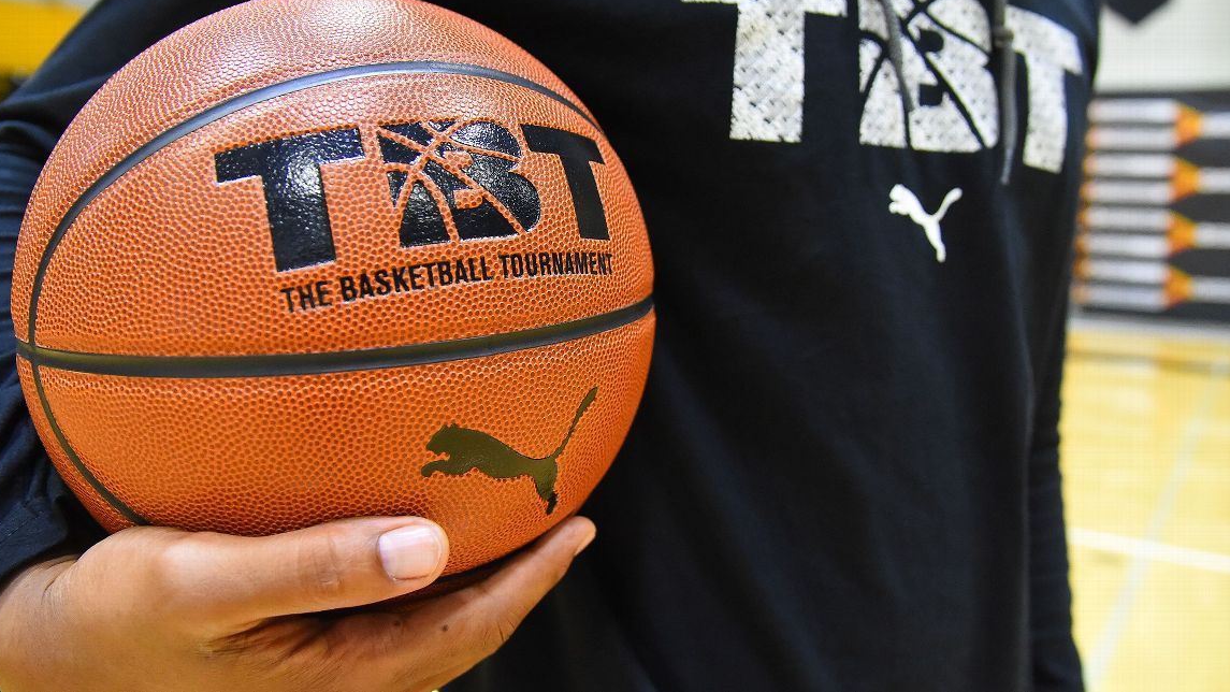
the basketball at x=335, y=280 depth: 43.0 centimetres
